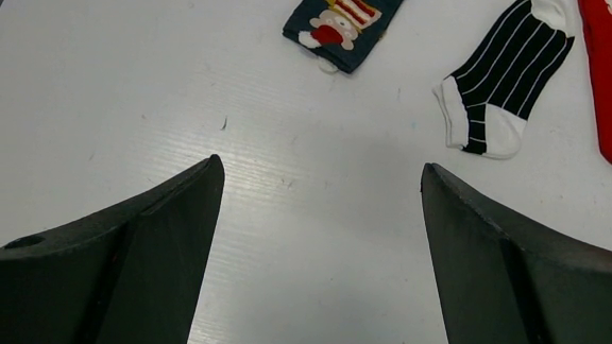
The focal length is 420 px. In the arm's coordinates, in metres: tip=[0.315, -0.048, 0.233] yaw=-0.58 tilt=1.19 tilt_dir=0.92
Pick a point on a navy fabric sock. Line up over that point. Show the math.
Navy fabric sock: at (343, 17)
Spot straight below the gripper: (285, 218)
Error right in the picture ≈ 0.045 m
Error up in the picture ≈ 0.190 m
Picture right, in the arm's axes = (cos(yaw), sin(yaw)) = (cos(-0.58), sin(-0.58)) = (0.836, -0.548)
Picture up, in the arm's axes = (-sin(yaw), cos(yaw)) = (0.548, 0.836)
Move = error right · picture right + error up · picture up = 0.045 · (0.836, -0.548) + 0.190 · (0.548, 0.836) = (0.142, 0.134) m
New position = tip + move = (0.315, -0.048) + (0.142, 0.134) = (0.457, 0.086) m
Distance to move = √(0.142² + 0.134²) = 0.195 m
Lined up to begin with (within 0.02 m)? 0.195 ≥ 0.02, so no
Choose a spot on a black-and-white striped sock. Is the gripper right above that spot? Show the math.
Black-and-white striped sock: at (487, 98)
Spot straight below the gripper: (285, 218)
Error right in the picture ≈ 0.189 m
Error up in the picture ≈ 0.118 m
Picture right, in the arm's axes = (cos(yaw), sin(yaw)) = (cos(-0.58), sin(-0.58)) = (0.836, -0.548)
Picture up, in the arm's axes = (-sin(yaw), cos(yaw)) = (0.548, 0.836)
Move = error right · picture right + error up · picture up = 0.189 · (0.836, -0.548) + 0.118 · (0.548, 0.836) = (0.223, -0.005) m
New position = tip + move = (0.315, -0.048) + (0.223, -0.005) = (0.538, -0.053) m
Distance to move = √(0.223² + (-0.005)²) = 0.223 m
Lined up (within 0.02 m)? 0.223 ≥ 0.02, so no
